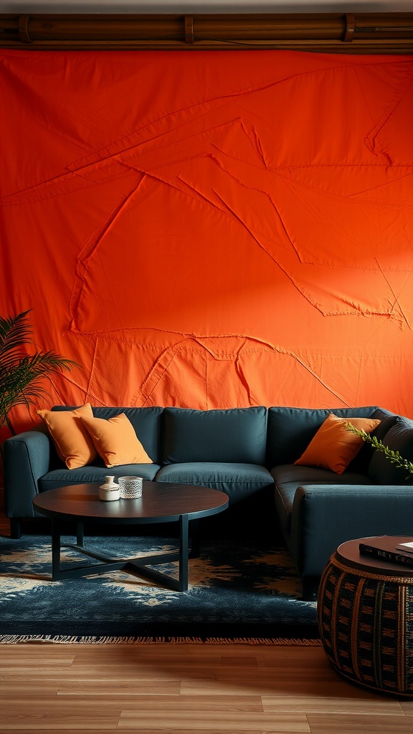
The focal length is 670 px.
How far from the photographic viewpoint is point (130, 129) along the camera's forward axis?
4.68 m

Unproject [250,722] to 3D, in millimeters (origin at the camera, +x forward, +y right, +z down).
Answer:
(1905, 125, 1006)

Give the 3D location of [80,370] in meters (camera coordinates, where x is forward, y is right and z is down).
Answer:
(4.69, -0.88, 0.03)

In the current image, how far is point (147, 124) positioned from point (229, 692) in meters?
3.77

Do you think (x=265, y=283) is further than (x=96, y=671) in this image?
Yes

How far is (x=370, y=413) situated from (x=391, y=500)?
1.57 metres

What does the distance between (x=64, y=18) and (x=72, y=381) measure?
2443 millimetres

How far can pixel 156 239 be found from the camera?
470 cm

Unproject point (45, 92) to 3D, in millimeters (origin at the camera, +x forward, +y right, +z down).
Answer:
(4648, -1110, -1891)

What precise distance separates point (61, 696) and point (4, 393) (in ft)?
8.18

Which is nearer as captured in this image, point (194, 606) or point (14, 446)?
point (194, 606)

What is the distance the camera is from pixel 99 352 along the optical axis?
4688mm

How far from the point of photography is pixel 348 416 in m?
4.34

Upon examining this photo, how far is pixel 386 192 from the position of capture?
15.2 feet

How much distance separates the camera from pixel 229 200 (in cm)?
468

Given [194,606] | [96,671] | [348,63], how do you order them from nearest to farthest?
[96,671] < [194,606] < [348,63]

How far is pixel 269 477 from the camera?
3871mm

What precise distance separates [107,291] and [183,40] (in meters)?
1.78

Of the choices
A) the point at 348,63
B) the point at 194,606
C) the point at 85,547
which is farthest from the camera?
the point at 348,63

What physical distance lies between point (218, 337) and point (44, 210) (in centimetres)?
150

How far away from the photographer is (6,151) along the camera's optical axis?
15.3 feet

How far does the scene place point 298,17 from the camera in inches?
177

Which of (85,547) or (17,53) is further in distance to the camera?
(17,53)
